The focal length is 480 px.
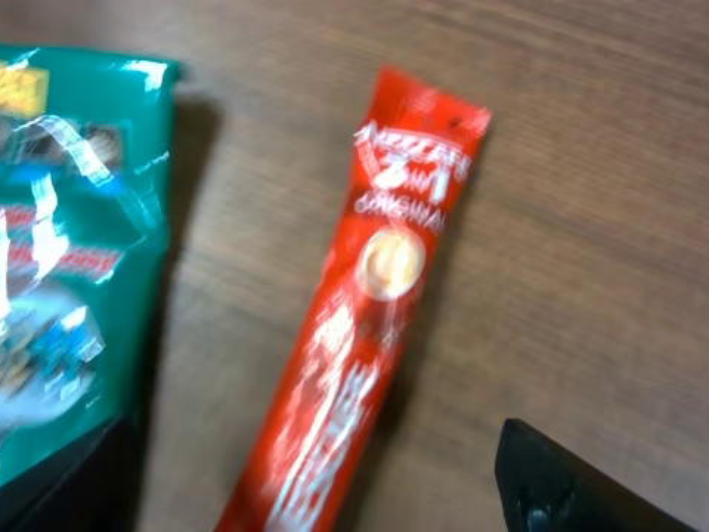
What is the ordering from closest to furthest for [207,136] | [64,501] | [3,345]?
[64,501], [3,345], [207,136]

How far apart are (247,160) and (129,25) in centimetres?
6.2

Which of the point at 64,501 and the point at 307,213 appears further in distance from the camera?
the point at 307,213

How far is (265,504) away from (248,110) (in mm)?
107

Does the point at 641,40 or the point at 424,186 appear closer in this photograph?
the point at 424,186

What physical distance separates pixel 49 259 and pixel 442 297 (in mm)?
103

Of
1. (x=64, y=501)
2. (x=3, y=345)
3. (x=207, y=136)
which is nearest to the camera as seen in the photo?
(x=64, y=501)

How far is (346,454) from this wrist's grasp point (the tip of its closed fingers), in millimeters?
21

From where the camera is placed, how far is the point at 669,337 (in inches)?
5.06

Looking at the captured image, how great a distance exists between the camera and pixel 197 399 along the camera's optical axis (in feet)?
0.411

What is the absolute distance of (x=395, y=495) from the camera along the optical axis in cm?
12.1

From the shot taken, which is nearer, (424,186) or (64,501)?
(64,501)

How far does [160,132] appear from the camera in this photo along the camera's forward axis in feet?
0.402

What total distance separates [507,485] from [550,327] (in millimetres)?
50

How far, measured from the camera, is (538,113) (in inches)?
5.51

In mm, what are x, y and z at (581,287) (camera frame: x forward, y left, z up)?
(131, -59, -6)

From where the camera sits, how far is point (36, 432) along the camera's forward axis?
110 millimetres

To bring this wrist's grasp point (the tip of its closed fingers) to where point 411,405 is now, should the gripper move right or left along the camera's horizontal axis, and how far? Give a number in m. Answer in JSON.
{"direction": "right", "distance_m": 0.022}

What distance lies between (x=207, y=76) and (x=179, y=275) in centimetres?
6.2

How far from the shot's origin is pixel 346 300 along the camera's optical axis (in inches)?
4.65

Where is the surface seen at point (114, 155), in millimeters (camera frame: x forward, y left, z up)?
(122, 64, 29)

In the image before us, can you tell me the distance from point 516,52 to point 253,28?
3.12 inches

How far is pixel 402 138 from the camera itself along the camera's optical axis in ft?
0.409

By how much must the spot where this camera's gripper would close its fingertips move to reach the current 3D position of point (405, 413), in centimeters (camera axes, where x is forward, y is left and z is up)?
(3.0, -2.1, -0.3)

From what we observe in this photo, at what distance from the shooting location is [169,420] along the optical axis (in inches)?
4.88

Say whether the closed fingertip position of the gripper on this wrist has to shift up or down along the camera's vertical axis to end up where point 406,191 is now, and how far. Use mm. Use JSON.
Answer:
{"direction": "up", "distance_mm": 53}

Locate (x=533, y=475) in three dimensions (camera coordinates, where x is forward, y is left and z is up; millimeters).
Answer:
(81, -29, -34)
